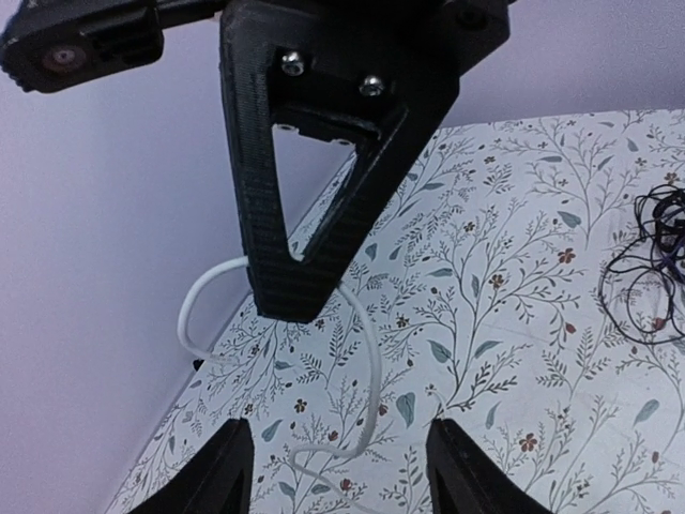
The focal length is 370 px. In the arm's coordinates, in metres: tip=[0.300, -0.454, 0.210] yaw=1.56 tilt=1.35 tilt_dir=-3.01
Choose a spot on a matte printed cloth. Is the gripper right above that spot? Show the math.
Matte printed cloth: at (476, 270)
Going straight down, the gripper lands at: (482, 507)
Gap right in the image ≈ 0.046 m
Gap up in the image ≈ 0.227 m
Image right, in the arm's axes = (cos(yaw), sin(yaw)) = (cos(1.56), sin(1.56)) = (0.011, 1.000)
Image up, in the arm's axes = (-sin(yaw), cos(yaw)) = (-1.000, 0.011)
Move = gap right × image right + gap up × image up = 0.046 × (0.011, 1.000) + 0.227 × (-1.000, 0.011) = (-0.226, 0.048) m
New position = tip + move = (0.300, -0.454) + (-0.226, 0.048) = (0.074, -0.406) m
Length of the move = √((-0.226)² + 0.048²) = 0.231 m
Lined up (within 0.02 m)? 0.231 ≥ 0.02, so no
